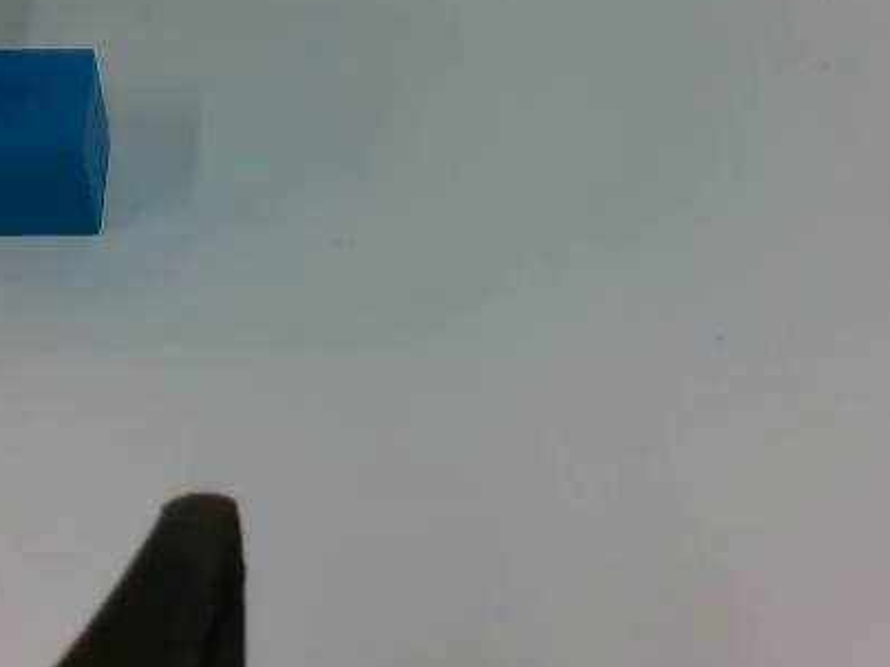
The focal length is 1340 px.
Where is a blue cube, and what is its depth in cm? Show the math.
Position in the image: (27, 120)
Opposite edges: (26, 51), (26, 235)
Span in pixels = 235 − 51 = 184 px
Real span ≈ 6.7 cm
Distance from the camera = focal length × real span / span in pixels = 1340 × 6.7 / 184 = 48.8 cm
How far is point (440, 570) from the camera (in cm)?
41.4
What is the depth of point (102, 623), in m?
0.089
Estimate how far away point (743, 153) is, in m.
0.524
